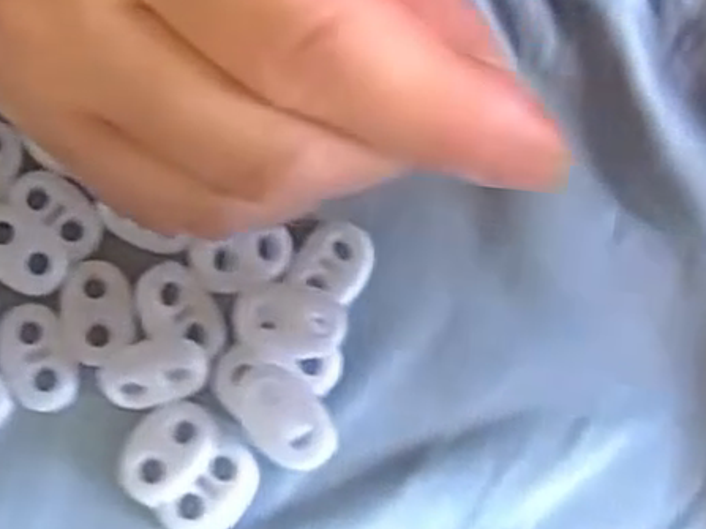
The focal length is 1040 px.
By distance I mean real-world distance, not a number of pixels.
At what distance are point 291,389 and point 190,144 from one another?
0.255 feet

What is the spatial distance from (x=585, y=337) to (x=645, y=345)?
1.3cm

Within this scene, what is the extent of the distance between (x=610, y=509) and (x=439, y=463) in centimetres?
3.6

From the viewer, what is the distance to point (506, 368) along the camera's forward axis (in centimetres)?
23.8

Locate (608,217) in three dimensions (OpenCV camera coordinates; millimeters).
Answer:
(53, -11, 252)

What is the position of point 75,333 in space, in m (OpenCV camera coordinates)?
(-0.058, 0.015, 0.212)

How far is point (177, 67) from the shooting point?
14.3 centimetres

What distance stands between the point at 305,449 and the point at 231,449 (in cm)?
1.5

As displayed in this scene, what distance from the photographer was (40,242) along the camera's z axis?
212 millimetres

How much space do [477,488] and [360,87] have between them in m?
0.114

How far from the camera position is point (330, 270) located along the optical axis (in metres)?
0.229

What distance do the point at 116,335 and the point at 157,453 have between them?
0.026 m

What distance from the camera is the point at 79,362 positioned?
211mm

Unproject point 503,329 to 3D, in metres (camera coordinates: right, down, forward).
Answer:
(0.029, 0.013, 0.240)

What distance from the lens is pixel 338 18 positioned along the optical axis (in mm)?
136

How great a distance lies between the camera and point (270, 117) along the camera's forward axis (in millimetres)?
147

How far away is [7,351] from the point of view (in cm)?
20.7

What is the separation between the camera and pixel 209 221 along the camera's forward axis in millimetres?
168
